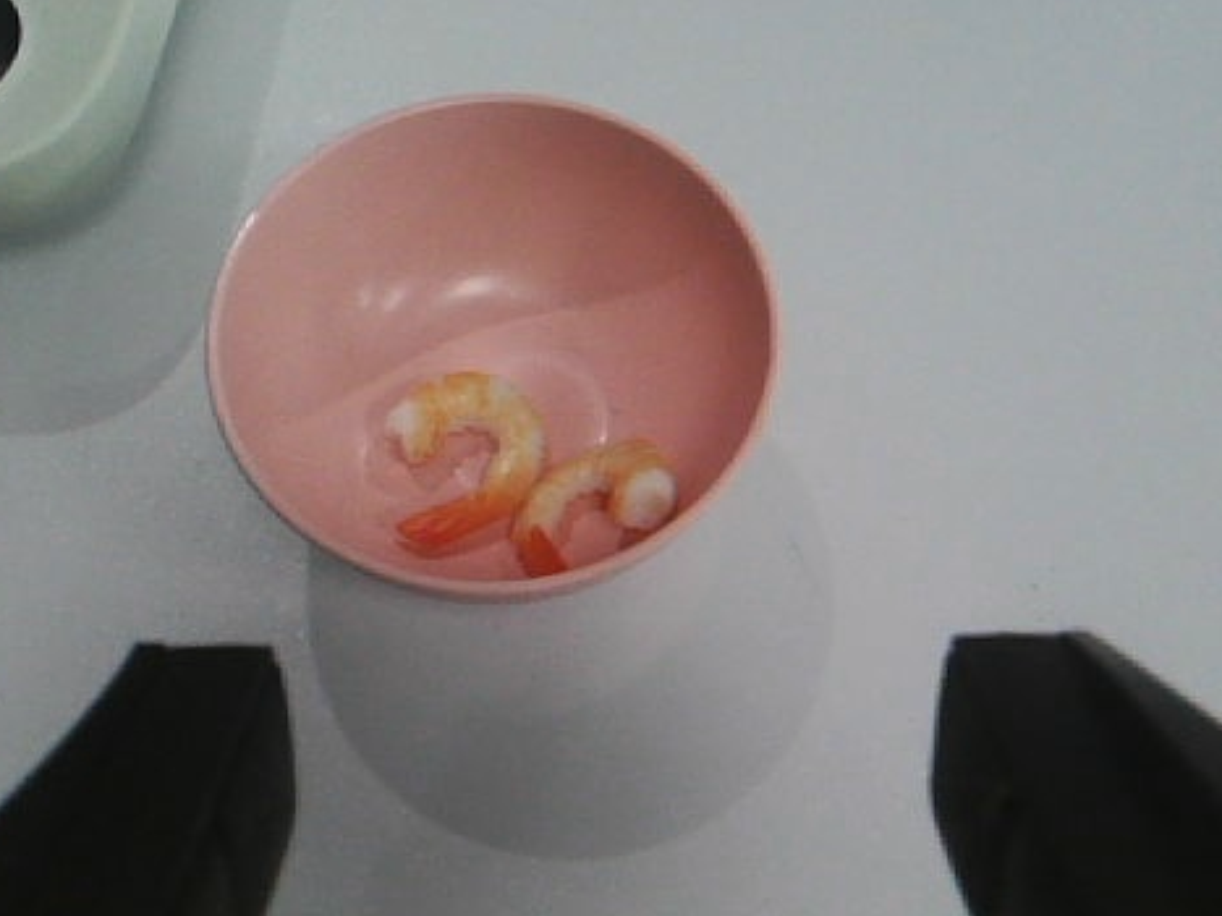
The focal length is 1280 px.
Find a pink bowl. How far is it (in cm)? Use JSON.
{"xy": [522, 239], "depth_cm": 35.5}
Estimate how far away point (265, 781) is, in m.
0.10
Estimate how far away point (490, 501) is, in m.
0.33
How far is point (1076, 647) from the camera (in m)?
0.10
